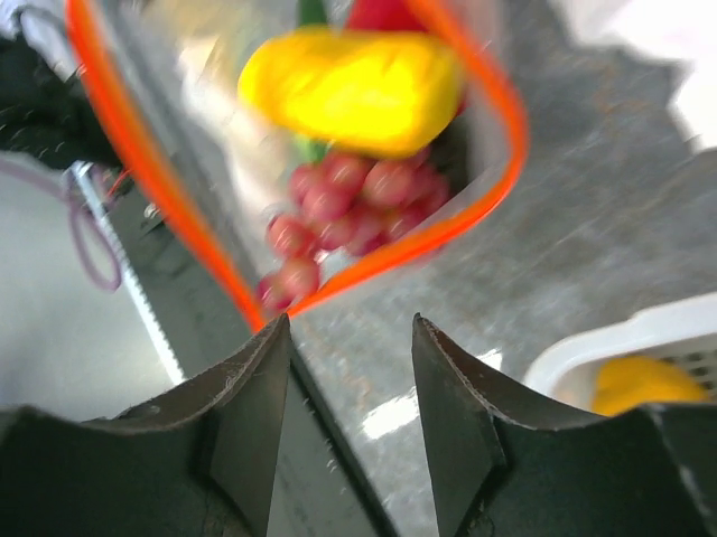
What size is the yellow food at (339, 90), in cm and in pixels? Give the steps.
Physical size: about 8.7 cm
Endpoints: (238, 84), (460, 99)
Apparent size = sqrt((460 - 238)^2 + (99 - 84)^2) = 223 px
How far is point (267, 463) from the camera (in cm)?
10.7
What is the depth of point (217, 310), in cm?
41.9
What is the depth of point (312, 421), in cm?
38.8
